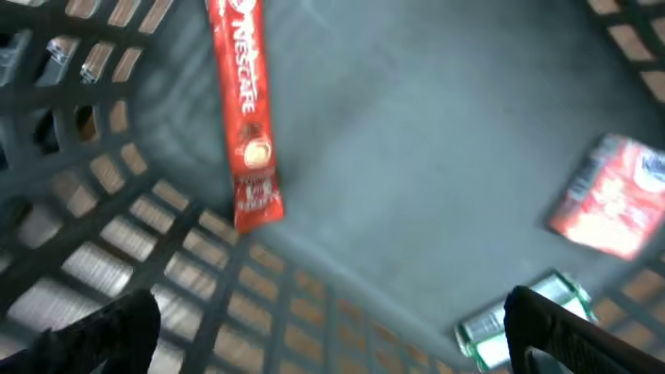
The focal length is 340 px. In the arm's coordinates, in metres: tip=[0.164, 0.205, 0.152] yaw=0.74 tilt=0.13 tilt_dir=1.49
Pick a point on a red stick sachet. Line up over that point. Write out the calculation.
Red stick sachet: pixel (244, 115)
Going straight down, the gripper lands at: (314, 164)
Error right in the image ≈ -0.040 m
Error up in the image ≈ 0.035 m
Image right, in the arm's axes = (cos(yaw), sin(yaw)) = (cos(0.74), sin(0.74)) = (0.738, 0.674)
Image up, in the arm's axes = (-sin(yaw), cos(yaw)) = (-0.674, 0.738)
Move = error right × image right + error up × image up = -0.040 × (0.738, 0.674) + 0.035 × (-0.674, 0.738) = (-0.053, -0.001) m
Target = tip + move = (0.164, 0.205) + (-0.053, -0.001) = (0.111, 0.204) m
Distance to move = √((-0.053)² + (-0.001)²) = 0.053 m
Lined up already (within 0.02 m)? 0.053 ≥ 0.02, so no
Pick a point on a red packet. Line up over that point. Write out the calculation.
Red packet: pixel (612, 197)
Going straight down, the gripper lands at: (314, 164)
Error right in the image ≈ 0.193 m
Error up in the image ≈ -0.017 m
Image right, in the arm's axes = (cos(yaw), sin(yaw)) = (cos(0.74), sin(0.74)) = (0.738, 0.674)
Image up, in the arm's axes = (-sin(yaw), cos(yaw)) = (-0.674, 0.738)
Move = error right × image right + error up × image up = 0.193 × (0.738, 0.674) + (-0.017) × (-0.674, 0.738) = (0.154, 0.118) m
Target = tip + move = (0.164, 0.205) + (0.154, 0.118) = (0.318, 0.323) m
Distance to move = √(0.154² + 0.118²) = 0.194 m
Lined up already (within 0.02 m)? 0.194 ≥ 0.02, so no
